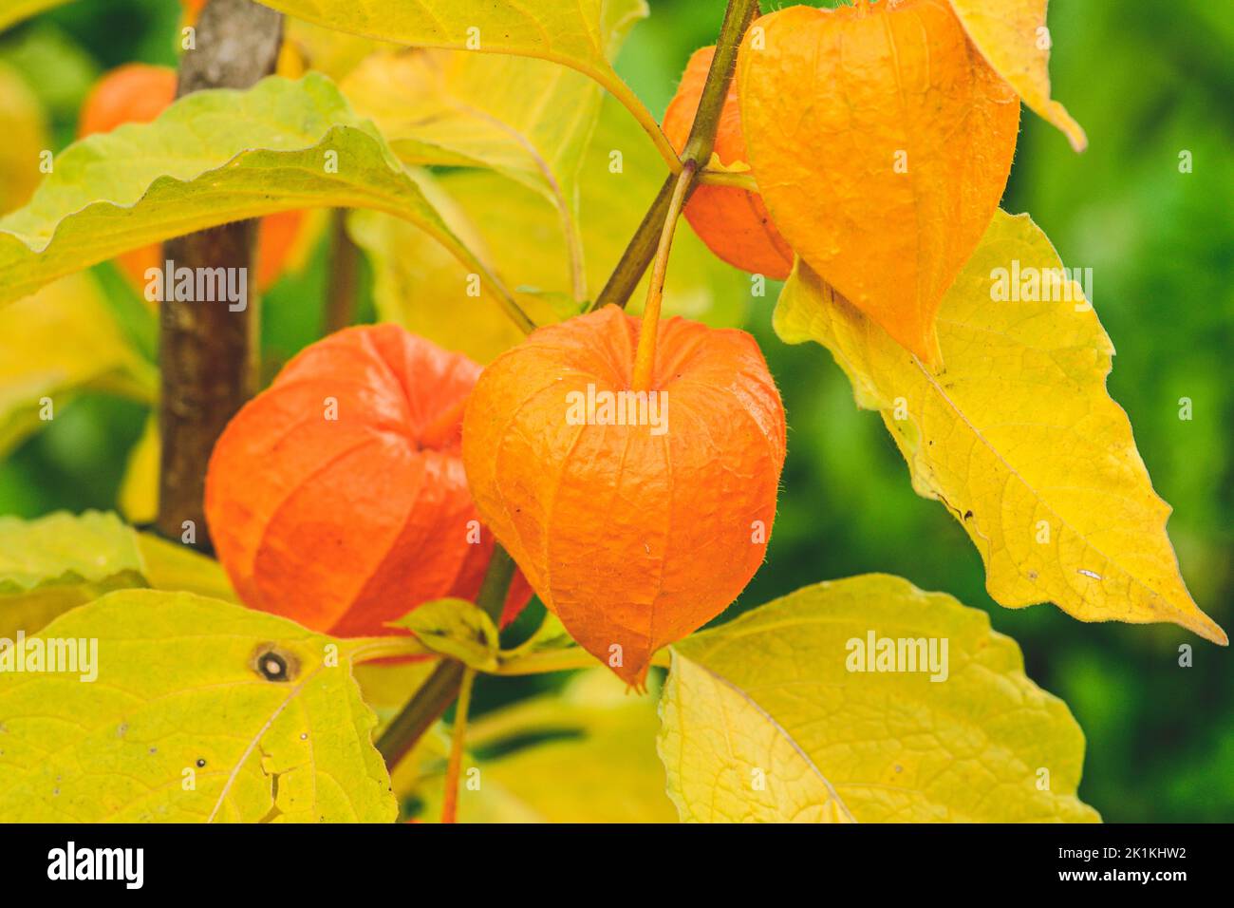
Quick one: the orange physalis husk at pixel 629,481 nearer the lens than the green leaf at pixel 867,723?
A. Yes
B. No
A
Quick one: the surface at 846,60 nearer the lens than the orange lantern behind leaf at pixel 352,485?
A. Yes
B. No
A
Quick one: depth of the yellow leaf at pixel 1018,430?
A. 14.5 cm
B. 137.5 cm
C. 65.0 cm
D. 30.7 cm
D
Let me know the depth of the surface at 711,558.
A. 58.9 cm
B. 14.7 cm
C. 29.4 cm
C
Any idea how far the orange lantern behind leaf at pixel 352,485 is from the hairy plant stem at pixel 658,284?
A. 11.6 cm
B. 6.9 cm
B
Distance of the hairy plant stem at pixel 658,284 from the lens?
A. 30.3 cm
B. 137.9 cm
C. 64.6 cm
A
